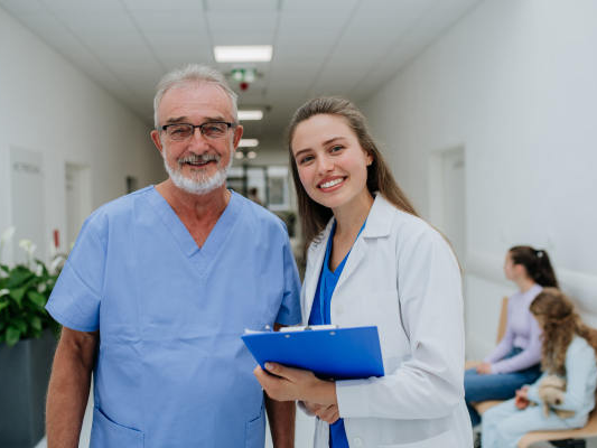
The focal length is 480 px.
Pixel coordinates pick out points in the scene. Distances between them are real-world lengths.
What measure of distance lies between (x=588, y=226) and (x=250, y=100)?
5.33 m

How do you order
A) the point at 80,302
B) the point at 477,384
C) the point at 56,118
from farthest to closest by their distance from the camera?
the point at 56,118, the point at 477,384, the point at 80,302

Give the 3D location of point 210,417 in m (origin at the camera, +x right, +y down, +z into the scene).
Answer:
(-0.22, 0.47, 1.17)

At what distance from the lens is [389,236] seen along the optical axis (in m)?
1.15

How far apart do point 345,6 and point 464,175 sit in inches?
76.5

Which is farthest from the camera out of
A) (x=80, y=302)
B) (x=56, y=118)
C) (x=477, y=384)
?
(x=56, y=118)

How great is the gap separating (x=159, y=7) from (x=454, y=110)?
2.64 meters

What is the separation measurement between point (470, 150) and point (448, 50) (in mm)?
1015

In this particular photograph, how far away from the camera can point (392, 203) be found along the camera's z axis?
1.27 meters

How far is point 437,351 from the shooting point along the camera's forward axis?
3.20ft

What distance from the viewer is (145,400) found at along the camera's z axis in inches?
45.0

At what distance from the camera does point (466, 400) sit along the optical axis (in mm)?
2578

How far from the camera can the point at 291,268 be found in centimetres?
139

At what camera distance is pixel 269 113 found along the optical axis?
8.37 m

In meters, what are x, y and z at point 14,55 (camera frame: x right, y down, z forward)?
(-2.24, -1.33, 3.72)

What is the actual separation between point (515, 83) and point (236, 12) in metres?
2.14

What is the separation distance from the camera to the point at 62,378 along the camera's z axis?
1.20 m

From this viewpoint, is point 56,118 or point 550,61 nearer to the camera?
point 550,61

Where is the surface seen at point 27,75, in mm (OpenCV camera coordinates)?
(-2260, -1238, 3946)

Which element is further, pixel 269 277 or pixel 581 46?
pixel 581 46

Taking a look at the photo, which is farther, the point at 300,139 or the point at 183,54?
the point at 183,54

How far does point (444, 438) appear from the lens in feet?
3.55

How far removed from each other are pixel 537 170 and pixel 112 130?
5396 mm
